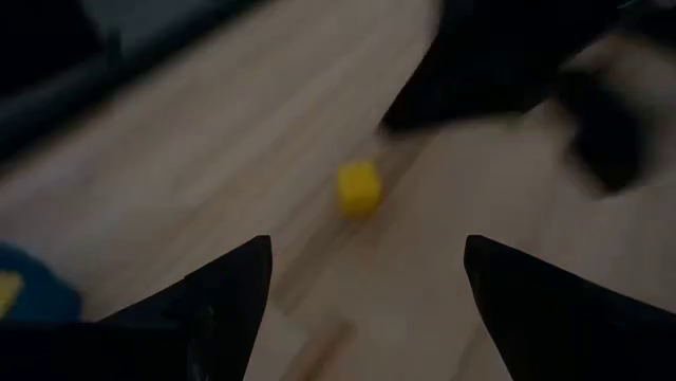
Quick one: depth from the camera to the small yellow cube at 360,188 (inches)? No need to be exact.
Around 10 inches.
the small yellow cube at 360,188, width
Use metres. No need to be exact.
Approximately 0.03 metres.
